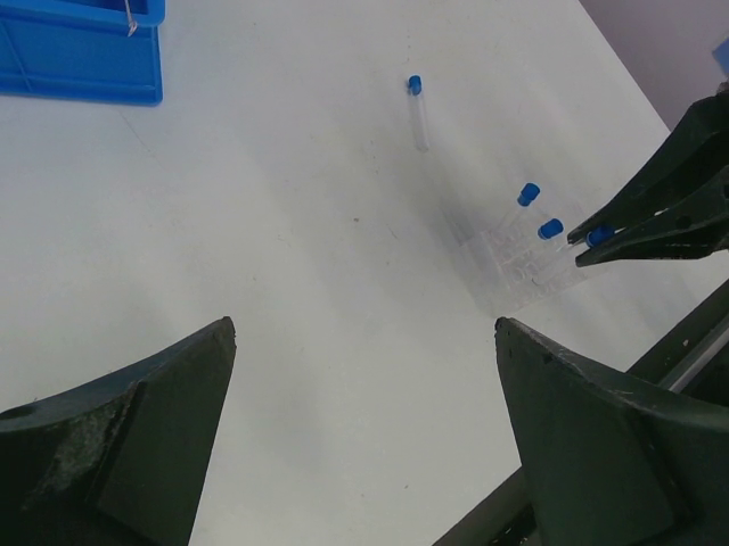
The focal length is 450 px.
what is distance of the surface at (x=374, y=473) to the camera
32.1 cm

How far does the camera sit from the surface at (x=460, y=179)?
44.8 cm

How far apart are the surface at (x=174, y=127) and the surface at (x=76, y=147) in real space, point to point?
7.1 cm

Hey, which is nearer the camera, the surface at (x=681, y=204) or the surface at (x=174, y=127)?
the surface at (x=681, y=204)

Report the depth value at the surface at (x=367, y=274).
37.3 cm

